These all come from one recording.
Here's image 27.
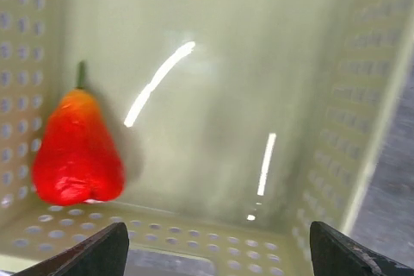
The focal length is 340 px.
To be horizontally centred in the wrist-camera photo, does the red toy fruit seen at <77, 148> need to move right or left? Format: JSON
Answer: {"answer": "right"}
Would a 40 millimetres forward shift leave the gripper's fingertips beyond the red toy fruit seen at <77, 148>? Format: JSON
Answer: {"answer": false}
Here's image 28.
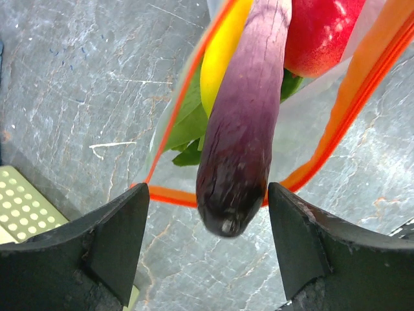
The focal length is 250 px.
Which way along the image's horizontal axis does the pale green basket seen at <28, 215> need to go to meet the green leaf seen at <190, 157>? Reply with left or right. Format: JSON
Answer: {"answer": "right"}
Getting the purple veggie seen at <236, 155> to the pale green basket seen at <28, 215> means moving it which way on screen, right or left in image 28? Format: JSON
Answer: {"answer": "left"}
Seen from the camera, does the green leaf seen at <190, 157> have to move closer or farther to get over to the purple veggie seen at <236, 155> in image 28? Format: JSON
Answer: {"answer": "closer"}
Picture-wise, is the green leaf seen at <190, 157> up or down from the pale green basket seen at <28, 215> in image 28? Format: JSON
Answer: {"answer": "up"}
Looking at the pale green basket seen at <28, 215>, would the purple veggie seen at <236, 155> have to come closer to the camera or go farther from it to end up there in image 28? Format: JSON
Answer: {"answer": "farther"}
